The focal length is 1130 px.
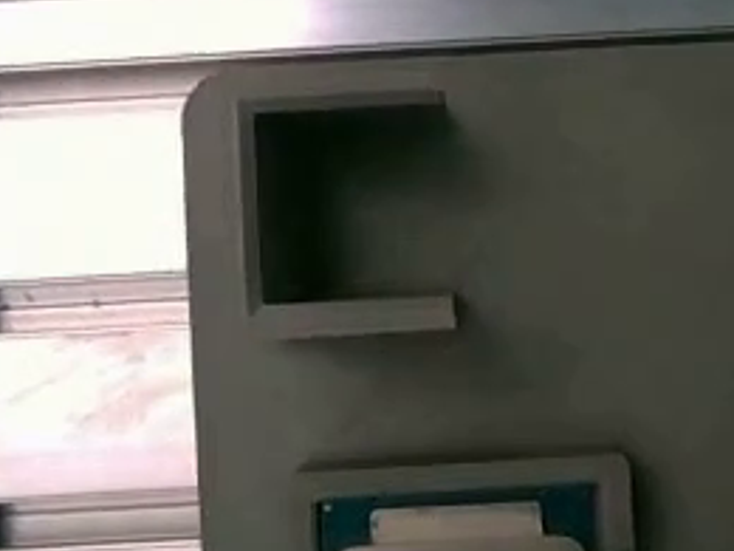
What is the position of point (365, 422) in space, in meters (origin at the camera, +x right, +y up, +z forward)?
(0.000, -0.026, 0.202)

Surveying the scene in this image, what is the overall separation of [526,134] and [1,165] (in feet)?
0.32

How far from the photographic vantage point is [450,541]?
0.19 metres

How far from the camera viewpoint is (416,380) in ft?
0.66

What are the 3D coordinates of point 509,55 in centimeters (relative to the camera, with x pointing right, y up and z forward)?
(2.6, 4.0, 20.2)

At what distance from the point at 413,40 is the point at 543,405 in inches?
2.81

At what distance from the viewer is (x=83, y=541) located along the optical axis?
215mm

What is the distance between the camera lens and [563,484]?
0.617 ft

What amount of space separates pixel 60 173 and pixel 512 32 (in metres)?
0.09

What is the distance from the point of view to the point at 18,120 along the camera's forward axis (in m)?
0.21

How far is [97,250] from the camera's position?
21.3 cm

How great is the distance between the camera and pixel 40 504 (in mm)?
215

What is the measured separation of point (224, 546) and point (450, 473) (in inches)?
1.71

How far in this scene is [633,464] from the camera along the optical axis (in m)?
0.20

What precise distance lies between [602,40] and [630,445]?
0.245 feet

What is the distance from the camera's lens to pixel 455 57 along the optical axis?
20.3 centimetres

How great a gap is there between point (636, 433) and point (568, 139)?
0.178ft

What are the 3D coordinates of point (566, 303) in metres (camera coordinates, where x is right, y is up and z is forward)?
(0.036, -0.005, 0.200)
